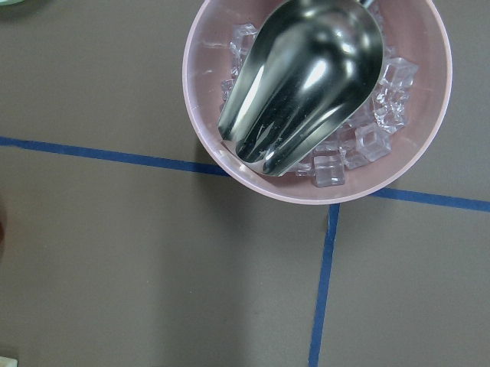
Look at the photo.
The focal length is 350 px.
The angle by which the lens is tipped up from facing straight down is 4 degrees.
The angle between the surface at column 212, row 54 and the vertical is 19 degrees.
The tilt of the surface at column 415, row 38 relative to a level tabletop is 76 degrees.
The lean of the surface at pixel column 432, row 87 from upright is 13 degrees.
